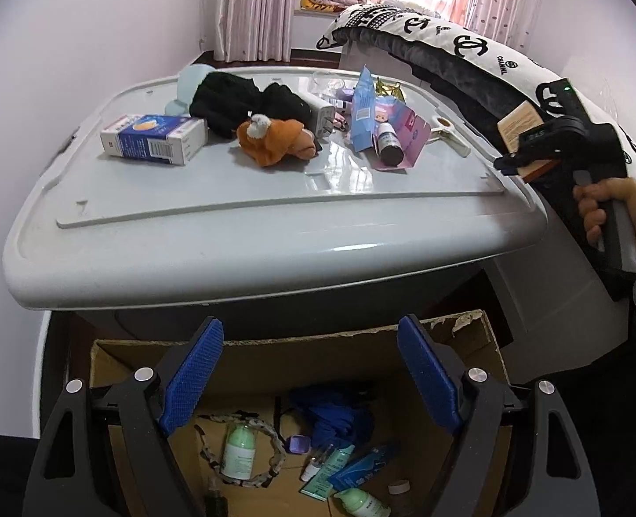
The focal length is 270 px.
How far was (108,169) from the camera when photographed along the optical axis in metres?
0.20

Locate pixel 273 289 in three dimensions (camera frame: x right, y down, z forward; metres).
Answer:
(-0.028, 0.020, 0.170)

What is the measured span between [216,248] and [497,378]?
0.27 m

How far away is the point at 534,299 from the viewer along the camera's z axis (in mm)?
391

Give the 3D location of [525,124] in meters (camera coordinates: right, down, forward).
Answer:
(0.214, -0.135, 0.189)

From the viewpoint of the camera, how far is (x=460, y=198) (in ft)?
0.82

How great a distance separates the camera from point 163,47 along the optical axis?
800 millimetres

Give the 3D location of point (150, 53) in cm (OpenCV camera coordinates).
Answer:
(-67.8, -83.1, 69.4)

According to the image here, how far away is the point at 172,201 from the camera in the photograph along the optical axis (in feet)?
0.62

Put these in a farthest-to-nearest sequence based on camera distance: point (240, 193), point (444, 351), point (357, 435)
1. point (357, 435)
2. point (240, 193)
3. point (444, 351)

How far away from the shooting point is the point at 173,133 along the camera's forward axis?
19.8 cm

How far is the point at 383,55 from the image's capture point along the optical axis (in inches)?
34.21

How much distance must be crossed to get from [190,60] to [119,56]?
1009 mm

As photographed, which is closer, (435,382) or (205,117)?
(435,382)

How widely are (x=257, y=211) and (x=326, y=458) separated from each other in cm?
39.9

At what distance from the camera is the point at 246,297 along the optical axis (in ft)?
0.55

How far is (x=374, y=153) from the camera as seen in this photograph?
0.26 metres

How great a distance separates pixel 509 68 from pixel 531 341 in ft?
1.75

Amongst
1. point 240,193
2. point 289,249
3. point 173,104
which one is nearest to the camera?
point 289,249

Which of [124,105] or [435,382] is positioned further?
[124,105]

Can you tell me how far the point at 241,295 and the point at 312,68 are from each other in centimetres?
46.8

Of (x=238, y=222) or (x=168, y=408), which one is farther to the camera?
(x=238, y=222)

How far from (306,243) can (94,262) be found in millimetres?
151
